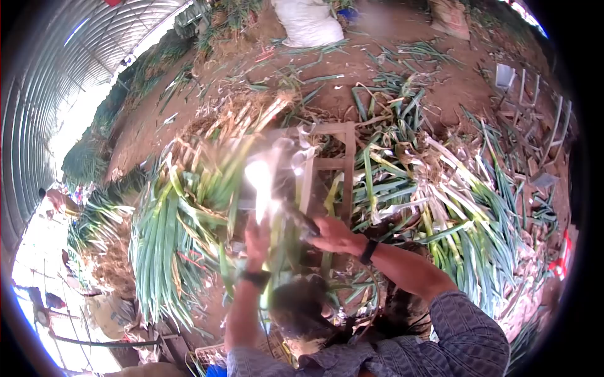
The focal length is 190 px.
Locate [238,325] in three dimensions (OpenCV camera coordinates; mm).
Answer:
(-114, 324, 334)

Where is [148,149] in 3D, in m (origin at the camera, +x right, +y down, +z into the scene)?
(-1.678, -0.375, 1.831)

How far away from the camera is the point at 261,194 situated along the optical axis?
47.5cm

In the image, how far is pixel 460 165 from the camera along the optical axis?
0.638 m

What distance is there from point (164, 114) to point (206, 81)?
737 millimetres

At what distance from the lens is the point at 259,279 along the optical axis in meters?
0.441

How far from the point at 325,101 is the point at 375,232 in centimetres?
85.6

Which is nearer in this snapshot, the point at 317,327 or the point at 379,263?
the point at 379,263

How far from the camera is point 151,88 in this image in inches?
103.50

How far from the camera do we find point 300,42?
1418 millimetres

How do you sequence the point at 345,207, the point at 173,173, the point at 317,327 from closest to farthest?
the point at 317,327, the point at 345,207, the point at 173,173

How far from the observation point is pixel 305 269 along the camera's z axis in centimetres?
78.6

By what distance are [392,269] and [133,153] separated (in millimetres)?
2869

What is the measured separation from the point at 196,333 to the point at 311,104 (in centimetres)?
172.4

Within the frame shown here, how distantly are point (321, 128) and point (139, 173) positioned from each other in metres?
2.000

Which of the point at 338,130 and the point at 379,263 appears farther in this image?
the point at 338,130

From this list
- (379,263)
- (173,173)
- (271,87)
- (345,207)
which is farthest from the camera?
(271,87)

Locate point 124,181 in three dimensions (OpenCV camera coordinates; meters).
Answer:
(-1.790, 0.000, 1.529)

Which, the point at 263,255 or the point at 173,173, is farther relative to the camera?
the point at 173,173

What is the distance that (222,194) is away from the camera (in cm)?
73.0

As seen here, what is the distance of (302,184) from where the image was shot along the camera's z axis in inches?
25.94

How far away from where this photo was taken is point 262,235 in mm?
463

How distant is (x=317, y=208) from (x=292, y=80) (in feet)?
3.693
